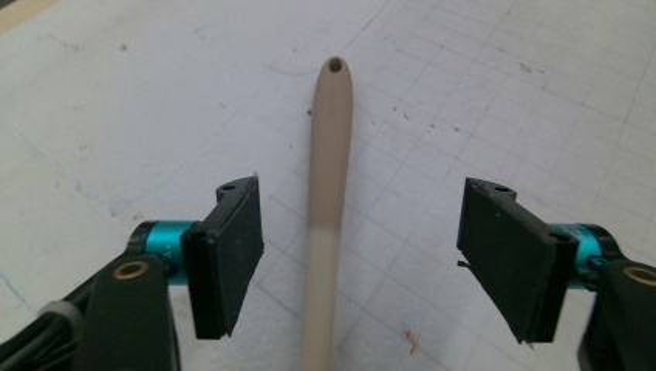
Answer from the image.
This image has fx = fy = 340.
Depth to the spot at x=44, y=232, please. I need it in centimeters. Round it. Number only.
18

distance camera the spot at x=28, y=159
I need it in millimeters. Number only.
201

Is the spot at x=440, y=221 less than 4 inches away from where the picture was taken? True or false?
false

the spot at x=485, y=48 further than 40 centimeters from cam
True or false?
false

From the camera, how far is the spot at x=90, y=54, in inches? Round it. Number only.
10

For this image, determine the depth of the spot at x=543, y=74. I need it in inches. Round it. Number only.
9

